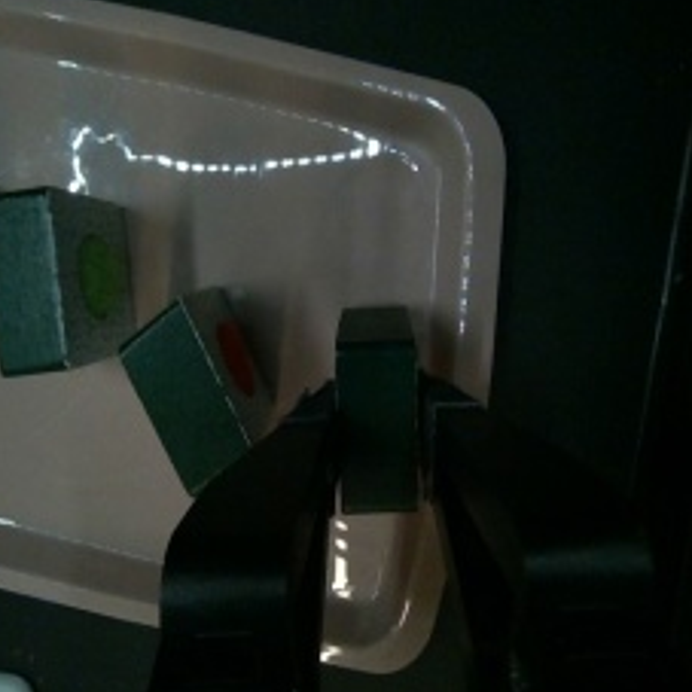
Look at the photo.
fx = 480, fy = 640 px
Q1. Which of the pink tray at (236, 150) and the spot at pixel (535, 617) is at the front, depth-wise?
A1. spot at pixel (535, 617)

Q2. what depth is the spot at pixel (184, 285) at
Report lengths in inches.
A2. 6.7

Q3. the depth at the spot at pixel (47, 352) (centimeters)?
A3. 13.9

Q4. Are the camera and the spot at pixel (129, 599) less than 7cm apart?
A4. no

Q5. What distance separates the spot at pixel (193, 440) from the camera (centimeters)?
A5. 14.1

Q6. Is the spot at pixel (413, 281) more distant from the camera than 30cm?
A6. no

